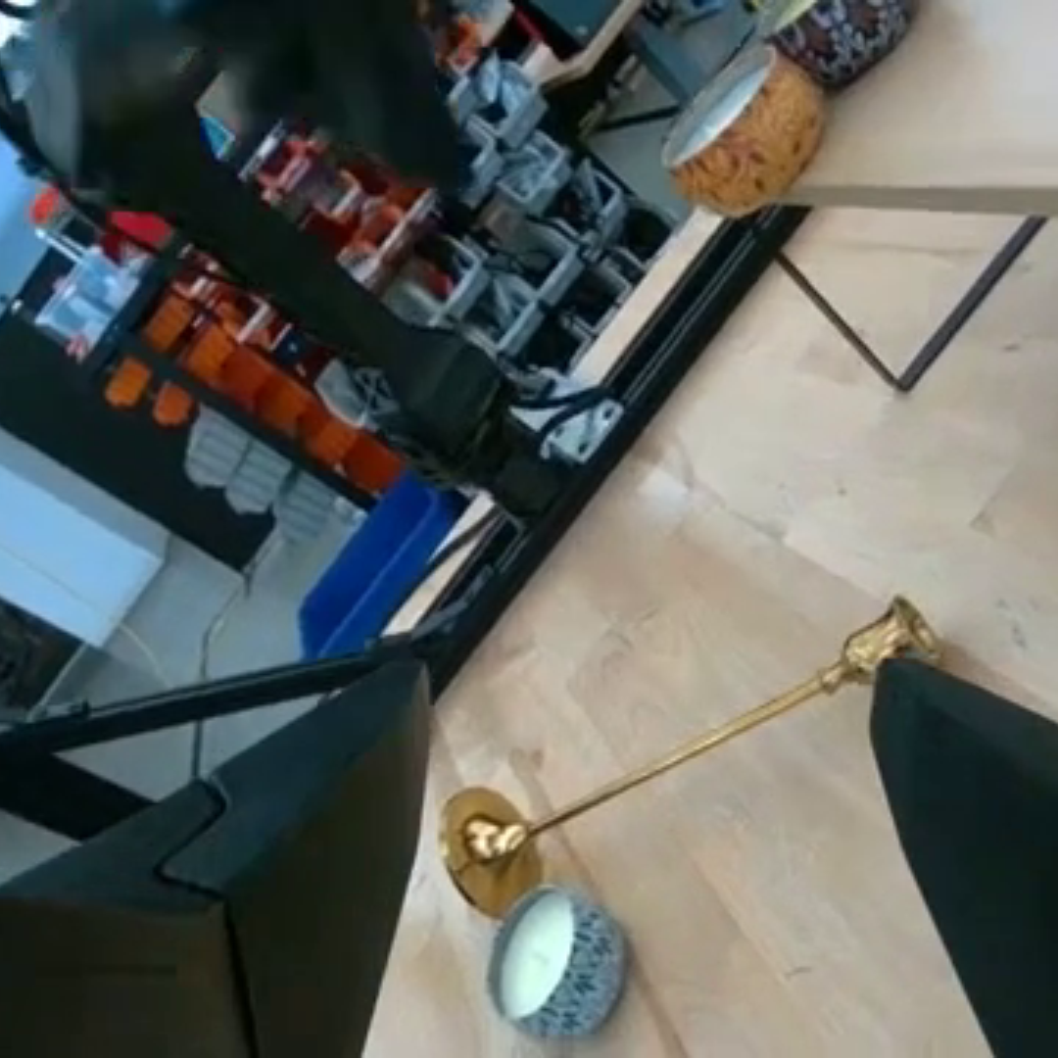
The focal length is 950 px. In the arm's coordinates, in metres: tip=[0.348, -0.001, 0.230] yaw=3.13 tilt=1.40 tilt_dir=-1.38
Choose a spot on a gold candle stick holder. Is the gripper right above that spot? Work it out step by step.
Gold candle stick holder: at (489, 853)
Going straight down, the gripper lands: right of the image
Error right in the image ~ -0.271 m
Error up in the image ~ 0.207 m
Image right, in the arm's axes = (cos(yaw), sin(yaw)) = (cos(3.13), sin(3.13)) = (-1.000, 0.012)
Image up, in the arm's axes = (-sin(yaw), cos(yaw)) = (-0.012, -1.000)
Move = error right * image right + error up * image up = -0.271 * (-1.000, 0.012) + 0.207 * (-0.012, -1.000) = (0.269, -0.210) m
Goal = tip + move = (0.348, -0.001) + (0.269, -0.210) = (0.617, -0.211) m
Distance to move = sqrt(0.269**2 + (-0.210)**2) = 0.341 m
Lined up (within 0.02 m)? 0.341 >= 0.02, so no
